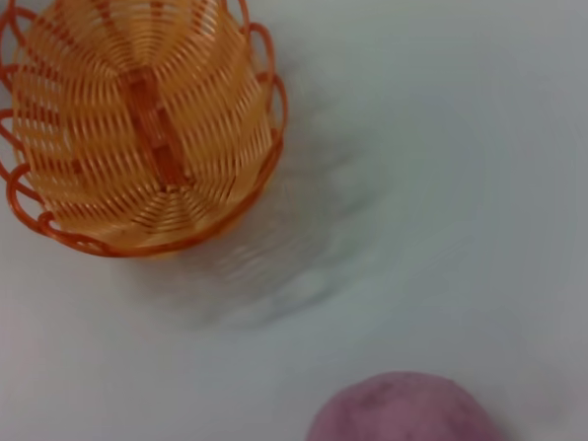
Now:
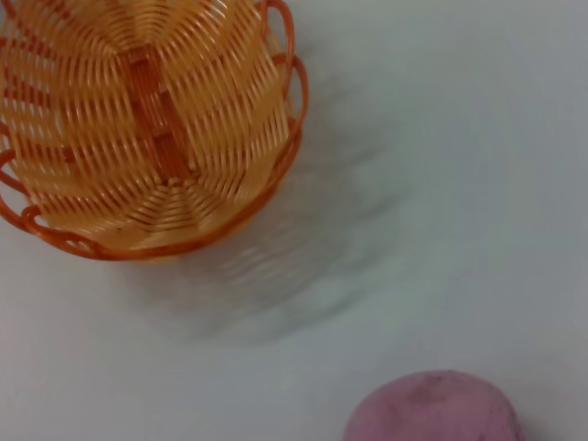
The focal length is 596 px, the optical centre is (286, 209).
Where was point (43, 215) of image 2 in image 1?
[57, 220]
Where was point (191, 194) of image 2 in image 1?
[188, 199]
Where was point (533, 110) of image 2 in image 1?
[492, 115]
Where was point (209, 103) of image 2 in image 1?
[202, 117]
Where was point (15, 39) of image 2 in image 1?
[26, 65]
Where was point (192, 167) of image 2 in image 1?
[188, 174]
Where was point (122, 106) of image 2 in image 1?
[124, 122]
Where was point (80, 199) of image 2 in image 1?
[88, 206]
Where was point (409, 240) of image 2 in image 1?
[383, 234]
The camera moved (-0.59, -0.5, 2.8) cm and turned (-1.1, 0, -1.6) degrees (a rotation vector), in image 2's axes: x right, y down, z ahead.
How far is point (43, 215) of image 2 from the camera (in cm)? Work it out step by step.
In image 1: (57, 220)
Lens distortion: small
With the camera's turn undone = (57, 220) rotated by (1.1, 0, 1.6) degrees = (57, 202)
Shift in x = 57 - 43 = 14 px
Pixels from centre = 57 - 286 = -229 px
Depth = (focal length · move right - pixels from centre · move ahead) / shift = (596 · (-0.59) - (-229) · 2.8) / 14 = (-351.64 - (-641.2)) / 14 = 289.56 / 14 = 20.7 cm
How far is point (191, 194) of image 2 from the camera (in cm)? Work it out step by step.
In image 1: (188, 199)
Lens distortion: small
With the camera's turn undone = (188, 199) rotated by (1.1, 0, 1.6) degrees = (188, 185)
Shift in y = 185 - 194 = -9 px, too small to triangulate
Depth by eye ≈ 24.2 cm
